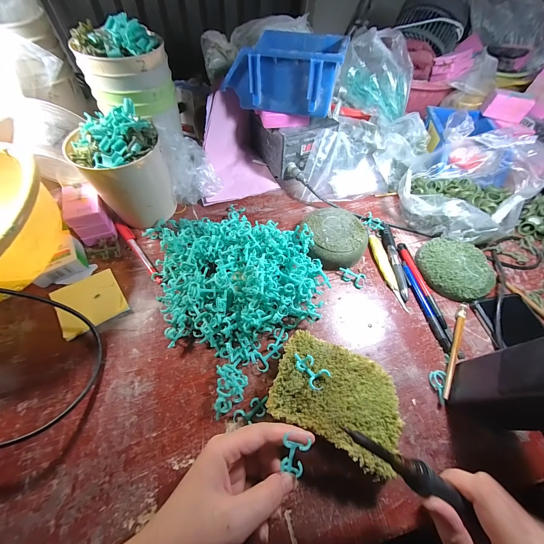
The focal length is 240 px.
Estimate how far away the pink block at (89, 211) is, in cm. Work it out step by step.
Edge pixels: (66, 186), (97, 243)
Real size across the line of sight ≈ 9.7 cm
Apparent size = √((97 − 66)² + (243 − 186)²) = 65 px
Depth = focal length × real size ÷ apparent size = 240 × 9.7 ÷ 65 = 35.8 cm
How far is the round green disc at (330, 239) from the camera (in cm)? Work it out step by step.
Edge pixels: (300, 227), (365, 227)
Real size across the line of sight ≈ 10.0 cm
Apparent size = 365 − 300 = 65 px
Depth = focal length × real size ÷ apparent size = 240 × 10.0 ÷ 65 = 36.9 cm
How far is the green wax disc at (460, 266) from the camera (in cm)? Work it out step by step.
Edge pixels: (419, 269), (493, 269)
Real size across the line of sight ≈ 11.3 cm
Apparent size = 493 − 419 = 74 px
Depth = focal length × real size ÷ apparent size = 240 × 11.3 ÷ 74 = 36.6 cm
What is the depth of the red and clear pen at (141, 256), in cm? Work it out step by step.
Edge pixels: (118, 221), (161, 283)
Real size across the line of sight ≈ 11.2 cm
Apparent size = √((161 − 118)² + (283 − 221)²) = 75 px
Depth = focal length × real size ÷ apparent size = 240 × 11.2 ÷ 75 = 35.8 cm
